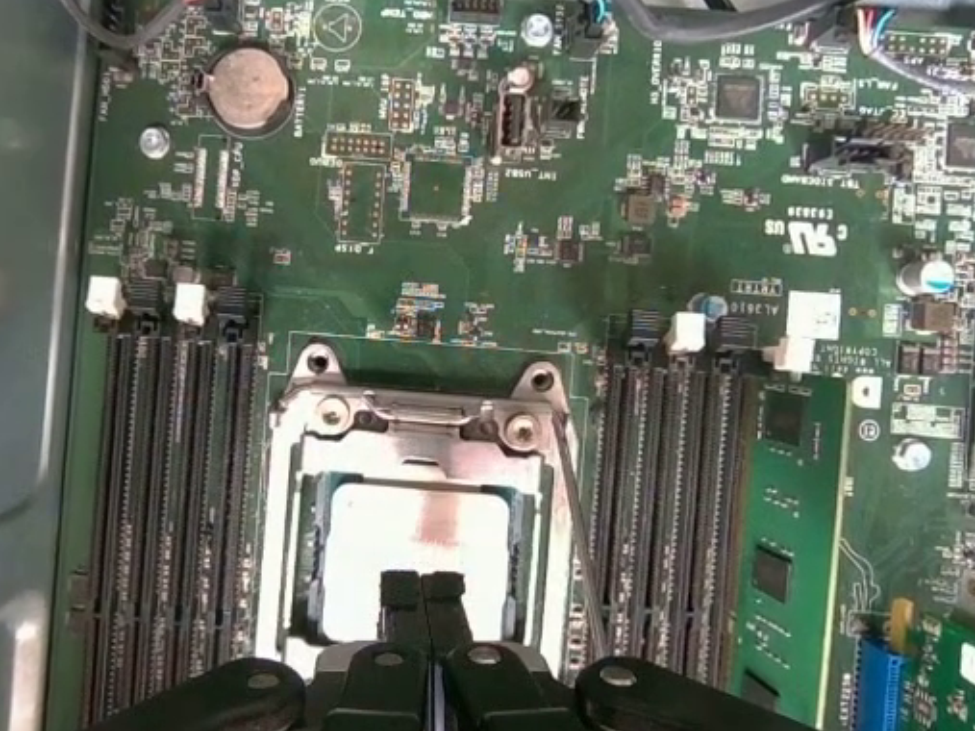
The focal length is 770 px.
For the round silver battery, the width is 21 mm.
